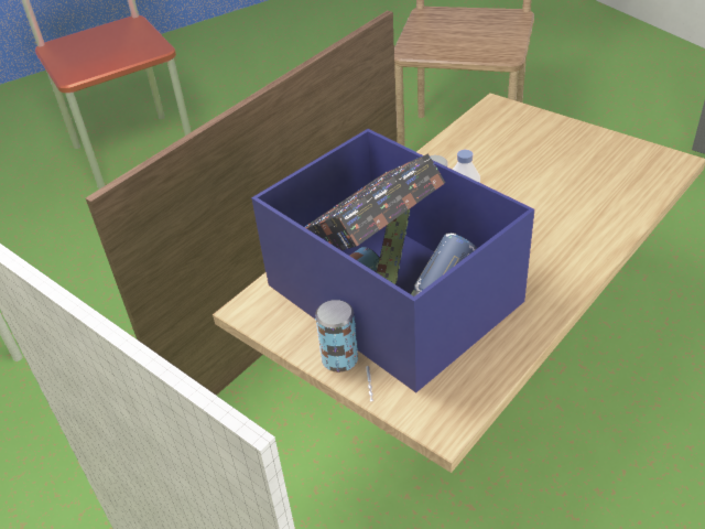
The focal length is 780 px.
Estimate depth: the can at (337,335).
The image puts the can at (337,335) at a depth of 1.32m.
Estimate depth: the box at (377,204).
The image puts the box at (377,204) at a depth of 1.32m.
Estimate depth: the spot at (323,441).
The image puts the spot at (323,441) at a depth of 2.05m.
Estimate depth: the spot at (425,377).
The image puts the spot at (425,377) at a depth of 1.34m.
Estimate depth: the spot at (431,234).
The image puts the spot at (431,234) at a depth of 1.58m.
